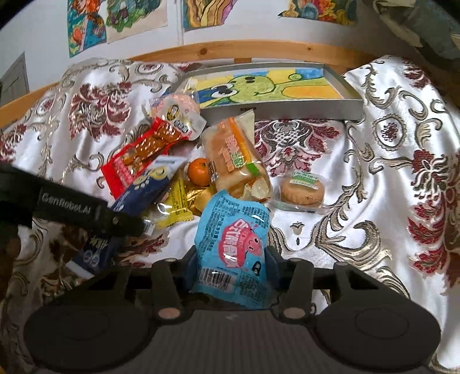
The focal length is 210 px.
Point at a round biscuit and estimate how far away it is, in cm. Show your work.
Location: (302, 188)
Edges: (279, 184), (324, 191)
Span in the image = √((324 - 279)² + (191 - 184)²) = 46 px
Actual span ≈ 4.9 cm
Depth = focal length · actual span / span in the image = 210 · 4.9 / 46 = 22.4 cm
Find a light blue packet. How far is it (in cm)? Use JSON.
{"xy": [233, 244], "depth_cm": 12.8}
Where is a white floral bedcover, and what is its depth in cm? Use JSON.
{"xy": [387, 201], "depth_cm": 18.0}
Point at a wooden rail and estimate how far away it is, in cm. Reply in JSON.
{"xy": [244, 48], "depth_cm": 46.0}
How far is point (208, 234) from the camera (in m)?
0.132
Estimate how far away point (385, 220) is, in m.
0.164
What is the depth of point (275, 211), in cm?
21.2
